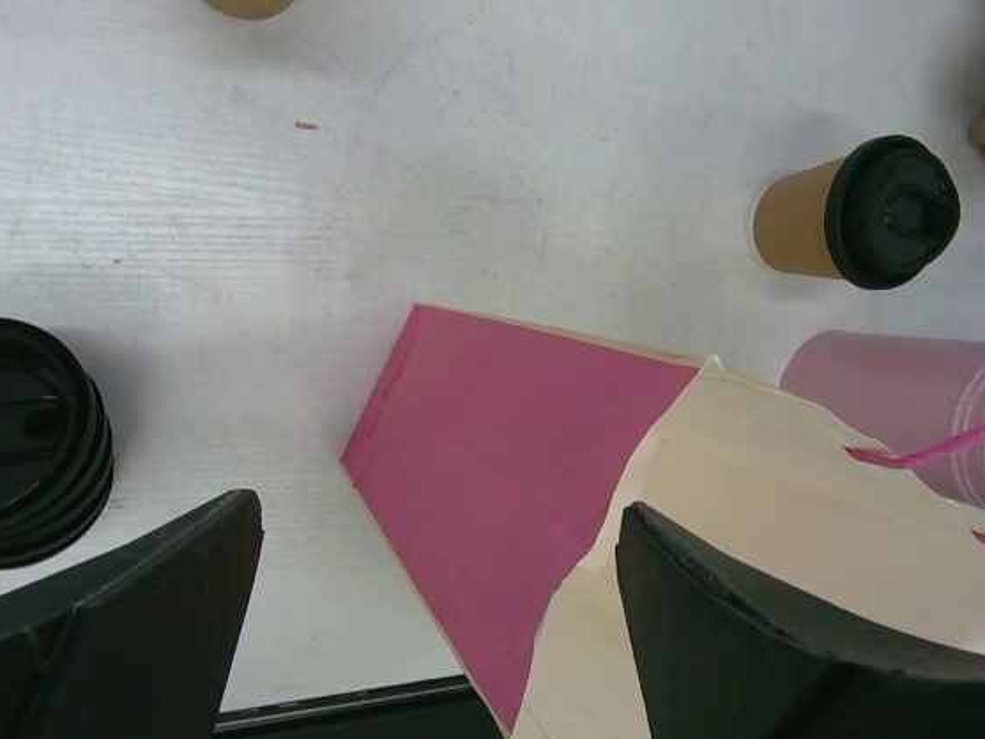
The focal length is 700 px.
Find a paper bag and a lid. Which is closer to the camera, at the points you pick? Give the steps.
Paper bag: at (504, 446), depth ≈ 23.8 cm
Lid: at (893, 213), depth ≈ 40.2 cm
Depths: 23.8 < 40.2
Closer to the camera: paper bag
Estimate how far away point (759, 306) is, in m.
0.506
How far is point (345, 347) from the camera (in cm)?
40.9
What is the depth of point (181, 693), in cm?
10.9
